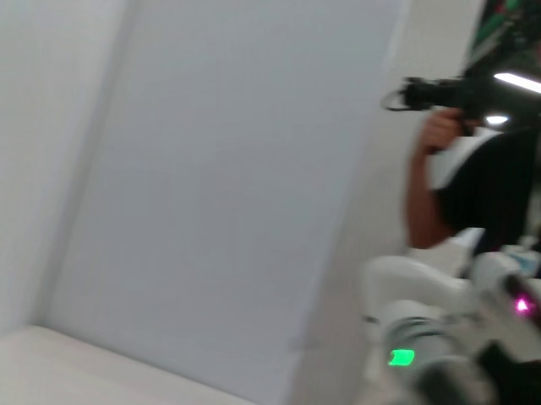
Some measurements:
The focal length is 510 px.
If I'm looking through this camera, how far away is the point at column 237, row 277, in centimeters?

78.2 centimeters.

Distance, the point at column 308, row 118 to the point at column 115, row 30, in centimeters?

roughly 31.9 centimeters

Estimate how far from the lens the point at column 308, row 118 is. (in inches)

30.8 inches, roughly.

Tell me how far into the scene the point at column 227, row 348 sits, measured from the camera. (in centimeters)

Roughly 78.1 centimeters from the viewpoint.

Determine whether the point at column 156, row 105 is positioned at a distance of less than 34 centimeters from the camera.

no

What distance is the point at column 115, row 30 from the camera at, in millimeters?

Somewhere near 783 millimeters.

